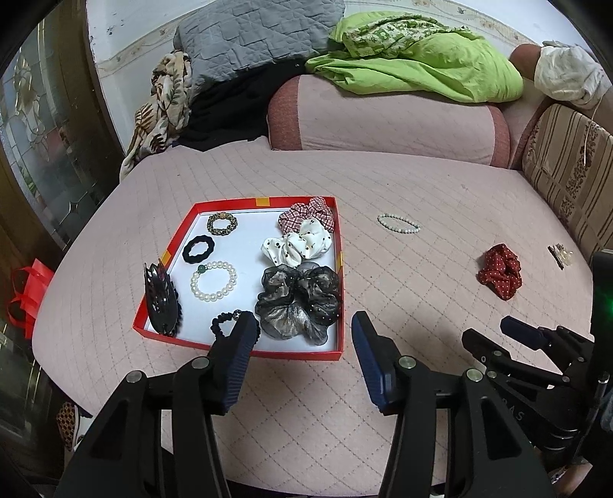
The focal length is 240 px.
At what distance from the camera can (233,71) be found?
562mm

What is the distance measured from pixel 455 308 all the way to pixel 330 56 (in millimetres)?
741

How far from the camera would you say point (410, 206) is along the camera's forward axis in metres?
0.41

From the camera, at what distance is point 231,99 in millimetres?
593

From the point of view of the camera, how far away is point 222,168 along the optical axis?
21.63 inches

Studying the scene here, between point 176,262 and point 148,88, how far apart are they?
99.5 cm

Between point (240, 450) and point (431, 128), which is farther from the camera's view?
point (431, 128)

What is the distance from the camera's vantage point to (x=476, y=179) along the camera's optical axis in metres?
0.47

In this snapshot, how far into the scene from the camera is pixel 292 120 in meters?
0.58

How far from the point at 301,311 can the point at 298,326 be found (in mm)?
16

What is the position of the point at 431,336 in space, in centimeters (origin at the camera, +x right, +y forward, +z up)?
(15.3, 24.4, -9.7)

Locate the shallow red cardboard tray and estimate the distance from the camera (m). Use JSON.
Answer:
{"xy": [264, 353], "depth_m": 0.232}

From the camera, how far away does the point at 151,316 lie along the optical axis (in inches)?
9.36

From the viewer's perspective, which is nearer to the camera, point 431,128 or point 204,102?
point 431,128

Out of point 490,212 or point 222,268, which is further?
point 490,212

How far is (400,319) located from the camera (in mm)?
266

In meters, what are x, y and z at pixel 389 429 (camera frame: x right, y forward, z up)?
(0.086, 0.180, -0.175)

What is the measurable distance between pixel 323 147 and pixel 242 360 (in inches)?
25.05
